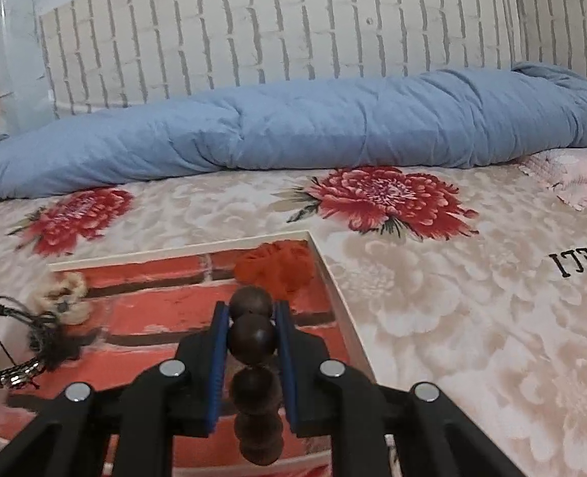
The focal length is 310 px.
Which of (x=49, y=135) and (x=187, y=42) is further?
(x=187, y=42)

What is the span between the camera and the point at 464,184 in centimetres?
52.6

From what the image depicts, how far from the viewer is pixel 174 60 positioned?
84.6cm

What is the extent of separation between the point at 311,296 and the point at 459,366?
0.517 feet

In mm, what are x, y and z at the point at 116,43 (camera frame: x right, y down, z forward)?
(-581, -669, 788)

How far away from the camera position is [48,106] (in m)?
0.856

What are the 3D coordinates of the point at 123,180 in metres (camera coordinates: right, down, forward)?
(-0.366, -0.127, 0.600)

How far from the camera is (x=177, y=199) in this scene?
1.705 ft

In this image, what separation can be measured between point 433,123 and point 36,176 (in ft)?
3.013

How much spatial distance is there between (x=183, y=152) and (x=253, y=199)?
0.672ft

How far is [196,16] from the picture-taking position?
77.1 centimetres

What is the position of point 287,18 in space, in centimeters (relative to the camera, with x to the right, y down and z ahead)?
(0.4, -67.8, 79.5)

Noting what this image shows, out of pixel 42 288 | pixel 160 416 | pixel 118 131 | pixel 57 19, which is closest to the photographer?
pixel 160 416

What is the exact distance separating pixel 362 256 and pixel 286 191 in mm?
225

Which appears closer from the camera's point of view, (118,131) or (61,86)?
(118,131)

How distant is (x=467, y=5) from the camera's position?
2.422 ft

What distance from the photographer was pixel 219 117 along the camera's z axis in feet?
1.945

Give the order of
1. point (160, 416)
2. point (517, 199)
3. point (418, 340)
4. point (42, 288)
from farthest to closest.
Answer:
point (517, 199) → point (42, 288) → point (418, 340) → point (160, 416)

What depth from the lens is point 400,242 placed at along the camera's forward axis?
36.4 cm

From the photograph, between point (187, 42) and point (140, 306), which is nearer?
point (140, 306)

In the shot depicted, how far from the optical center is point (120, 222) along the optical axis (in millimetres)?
464

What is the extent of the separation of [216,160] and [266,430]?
1.826 feet

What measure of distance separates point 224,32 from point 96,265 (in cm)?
84.3
